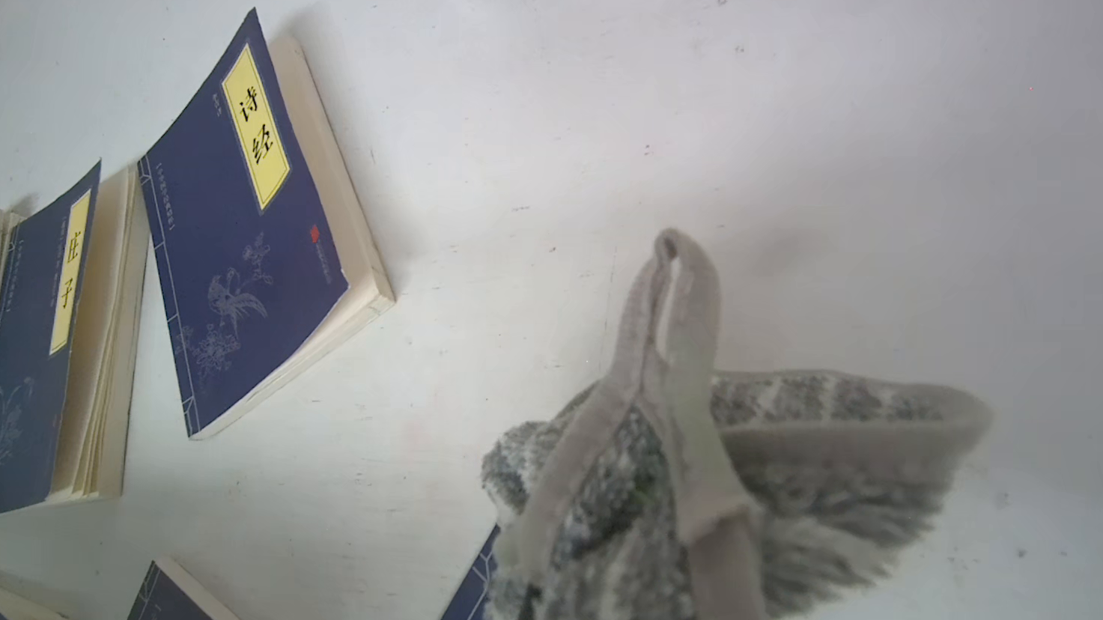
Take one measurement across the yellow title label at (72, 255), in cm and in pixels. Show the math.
Physical span ≈ 9.5 cm
Endpoints: (59, 350), (81, 197)
Span in pixels = √((81 - 59)² + (350 - 197)²) = 155 px
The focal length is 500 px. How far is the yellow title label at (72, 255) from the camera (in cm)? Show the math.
Distance = focal length · physical span / span in pixels = 500 · 9.5 / 155 = 30.6 cm
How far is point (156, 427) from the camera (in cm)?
28.5
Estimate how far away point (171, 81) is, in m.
0.359
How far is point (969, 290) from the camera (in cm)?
17.3
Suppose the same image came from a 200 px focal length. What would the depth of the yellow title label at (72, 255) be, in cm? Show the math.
Distance = focal length · physical span / span in pixels = 200 · 9.5 / 155 = 12.3 cm
